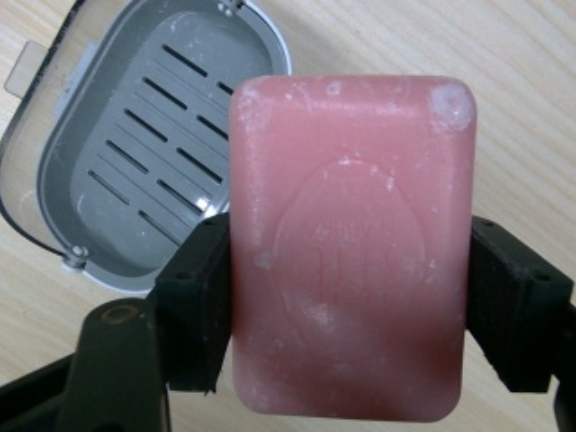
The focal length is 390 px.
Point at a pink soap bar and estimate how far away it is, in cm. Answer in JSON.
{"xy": [351, 146], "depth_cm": 7.7}
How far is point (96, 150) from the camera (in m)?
0.174
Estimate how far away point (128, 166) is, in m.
0.172
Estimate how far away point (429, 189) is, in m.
0.077
